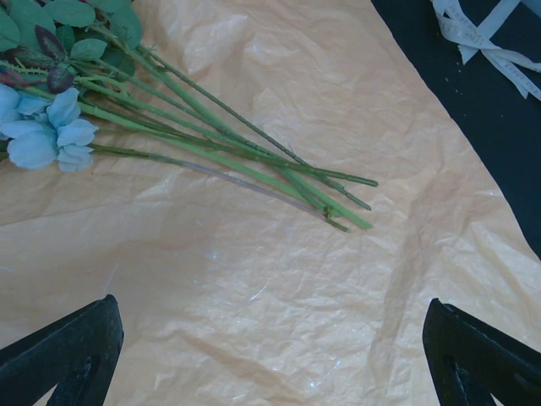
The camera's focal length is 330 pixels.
The bouquet at (73, 57) lies to the gripper's left.
In my own camera frame, to point at the bouquet at (73, 57) I have to go up.
